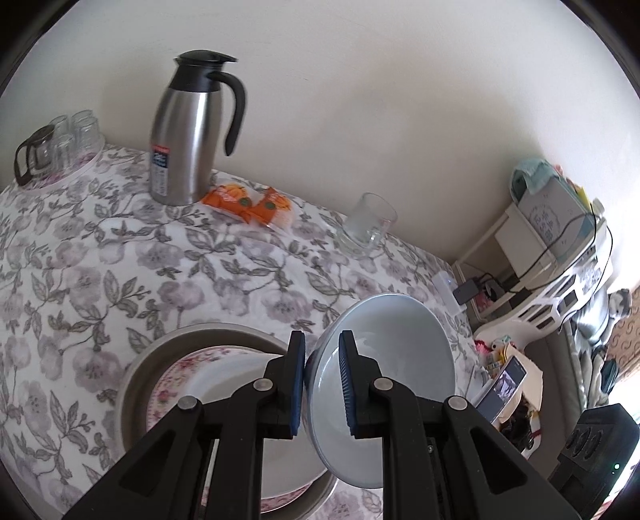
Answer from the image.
The range from the camera to the flowered worktop located at 119,260 is 11 inches.
The segment joining the steel jug located at 192,132 and the flowered worktop located at 119,260 has a length of 9 inches.
In the depth comparison of the pale blue bowl located at 395,360 and the steel jug located at 192,132, the closer one is the pale blue bowl.
Between the spot at 303,110 and the spot at 472,214, the lens is nearest to the spot at 303,110.
